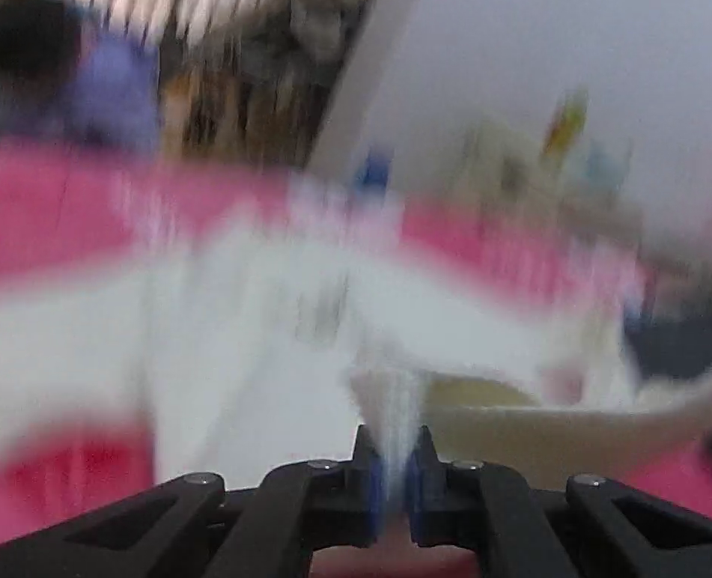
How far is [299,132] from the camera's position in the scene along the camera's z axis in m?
2.21

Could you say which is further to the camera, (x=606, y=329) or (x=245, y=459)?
(x=606, y=329)

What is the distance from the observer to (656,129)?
164.8cm

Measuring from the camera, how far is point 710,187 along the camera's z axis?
1.49 meters

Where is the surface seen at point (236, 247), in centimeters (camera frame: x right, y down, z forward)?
(-12.7, -4.4, 58.4)

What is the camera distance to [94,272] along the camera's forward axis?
469 millimetres

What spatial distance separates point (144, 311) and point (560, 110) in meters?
1.84

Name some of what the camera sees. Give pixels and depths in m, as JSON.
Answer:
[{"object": "white garment", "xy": [207, 334], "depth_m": 0.452}]

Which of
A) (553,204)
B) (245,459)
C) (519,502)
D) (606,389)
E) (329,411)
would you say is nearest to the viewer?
(519,502)

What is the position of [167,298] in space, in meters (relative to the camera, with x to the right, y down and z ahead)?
(-0.166, 0.008, 0.473)

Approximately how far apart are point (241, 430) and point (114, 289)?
0.590ft

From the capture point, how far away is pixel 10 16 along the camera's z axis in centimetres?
72.6

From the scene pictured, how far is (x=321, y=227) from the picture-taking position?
2.310 ft

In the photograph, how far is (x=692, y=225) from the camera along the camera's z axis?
1.54 metres

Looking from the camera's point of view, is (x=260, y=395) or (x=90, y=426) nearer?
(x=90, y=426)

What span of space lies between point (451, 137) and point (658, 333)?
1.32 metres

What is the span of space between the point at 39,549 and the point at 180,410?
12.70 inches

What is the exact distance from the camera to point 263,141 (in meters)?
2.24
